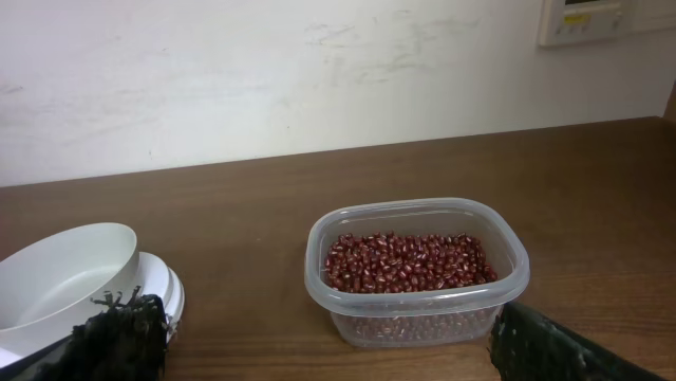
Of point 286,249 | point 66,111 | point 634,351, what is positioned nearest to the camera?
point 634,351

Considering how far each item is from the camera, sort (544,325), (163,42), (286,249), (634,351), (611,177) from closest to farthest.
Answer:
(544,325) → (634,351) → (286,249) → (611,177) → (163,42)

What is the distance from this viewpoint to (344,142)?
2.042 ft

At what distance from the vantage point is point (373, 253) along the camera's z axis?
0.290 metres

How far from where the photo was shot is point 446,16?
52.4 centimetres

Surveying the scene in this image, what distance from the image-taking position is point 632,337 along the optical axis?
0.841 ft

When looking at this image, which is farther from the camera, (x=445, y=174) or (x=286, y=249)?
(x=445, y=174)

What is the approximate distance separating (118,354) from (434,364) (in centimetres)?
23.9

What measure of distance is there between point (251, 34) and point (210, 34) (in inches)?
2.54

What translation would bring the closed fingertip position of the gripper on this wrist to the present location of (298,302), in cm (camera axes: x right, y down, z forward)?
(-3.4, 7.1, 22.9)

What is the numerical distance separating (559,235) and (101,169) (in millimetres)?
739

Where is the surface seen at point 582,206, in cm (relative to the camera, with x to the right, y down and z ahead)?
(29.4, 2.0, 40.3)

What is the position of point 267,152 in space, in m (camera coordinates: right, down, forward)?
(-0.123, -0.068, 0.629)

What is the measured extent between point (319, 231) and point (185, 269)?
7.42 inches

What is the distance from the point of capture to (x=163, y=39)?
53.5cm

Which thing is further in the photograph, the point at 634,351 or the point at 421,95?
the point at 421,95

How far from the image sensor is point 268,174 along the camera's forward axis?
0.571 metres

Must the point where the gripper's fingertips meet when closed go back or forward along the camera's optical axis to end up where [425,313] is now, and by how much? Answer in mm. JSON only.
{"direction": "forward", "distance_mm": 124}

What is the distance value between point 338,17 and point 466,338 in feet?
1.539

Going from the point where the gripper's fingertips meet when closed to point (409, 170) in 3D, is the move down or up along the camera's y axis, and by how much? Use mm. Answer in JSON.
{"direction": "up", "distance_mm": 64}

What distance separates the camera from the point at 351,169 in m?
0.554

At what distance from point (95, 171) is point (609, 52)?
92.5cm

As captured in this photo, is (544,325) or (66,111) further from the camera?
(66,111)

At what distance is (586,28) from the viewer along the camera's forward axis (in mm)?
526

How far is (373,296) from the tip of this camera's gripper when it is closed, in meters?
0.136

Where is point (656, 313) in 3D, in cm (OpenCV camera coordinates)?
(25.6, 9.8, 27.1)

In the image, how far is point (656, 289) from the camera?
0.291 meters
